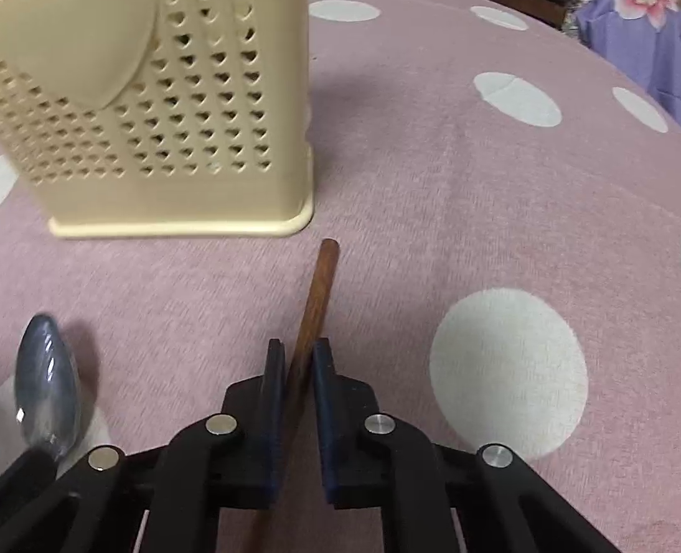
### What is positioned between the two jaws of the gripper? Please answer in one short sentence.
A thin brown wooden stick is between the two jaws of the gripper.

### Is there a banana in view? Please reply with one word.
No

### Distance of the spoon located at 46,382 from camera < 2 inches?
no

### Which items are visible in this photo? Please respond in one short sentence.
The photo shows a cream perforated container, a brown wooden stick, a spoon, a dotted cloth and black gripper jaws.

### Find the depth of the brown wooden chopstick located at 318,288. (in inches) A rough figure will do. Digits only.
6

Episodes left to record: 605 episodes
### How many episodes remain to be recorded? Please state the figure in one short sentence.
There are 605 episodes left to record.

